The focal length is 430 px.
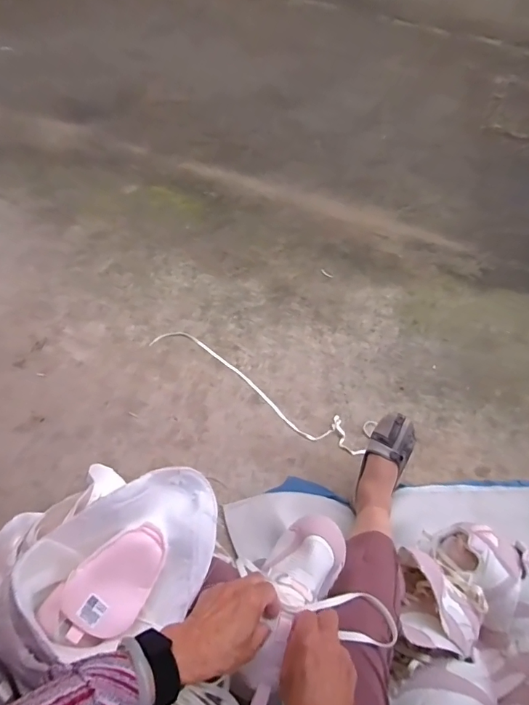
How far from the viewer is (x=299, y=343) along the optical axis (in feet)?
4.11

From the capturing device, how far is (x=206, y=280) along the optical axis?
1389 mm

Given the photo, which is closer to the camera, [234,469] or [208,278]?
[234,469]

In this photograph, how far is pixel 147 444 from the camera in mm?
1000

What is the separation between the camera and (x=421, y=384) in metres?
1.19

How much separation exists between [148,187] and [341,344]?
3.419ft

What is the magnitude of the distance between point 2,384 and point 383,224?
141.0 cm

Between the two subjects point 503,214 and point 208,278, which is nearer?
point 208,278

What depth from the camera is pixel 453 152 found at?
2.23m

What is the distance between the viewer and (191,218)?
5.267ft

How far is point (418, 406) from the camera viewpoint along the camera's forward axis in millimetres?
1140

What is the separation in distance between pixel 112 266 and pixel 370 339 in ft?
2.81

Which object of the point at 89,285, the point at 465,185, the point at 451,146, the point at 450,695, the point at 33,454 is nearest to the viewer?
the point at 450,695

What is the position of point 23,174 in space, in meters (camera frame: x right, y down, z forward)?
(-0.947, -0.702, 1.682)

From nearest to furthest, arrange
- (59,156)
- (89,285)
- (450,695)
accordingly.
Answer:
(450,695), (89,285), (59,156)

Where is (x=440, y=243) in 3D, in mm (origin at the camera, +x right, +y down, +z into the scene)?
(671, -414, 1628)

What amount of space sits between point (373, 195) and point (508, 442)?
1204mm

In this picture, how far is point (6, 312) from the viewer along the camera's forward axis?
125.3cm

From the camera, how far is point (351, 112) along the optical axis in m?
2.52

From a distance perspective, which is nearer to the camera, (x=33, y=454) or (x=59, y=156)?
(x=33, y=454)

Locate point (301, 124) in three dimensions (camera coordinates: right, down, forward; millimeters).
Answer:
(198, -1230, 2309)

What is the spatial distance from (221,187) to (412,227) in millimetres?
783

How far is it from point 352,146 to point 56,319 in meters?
1.71
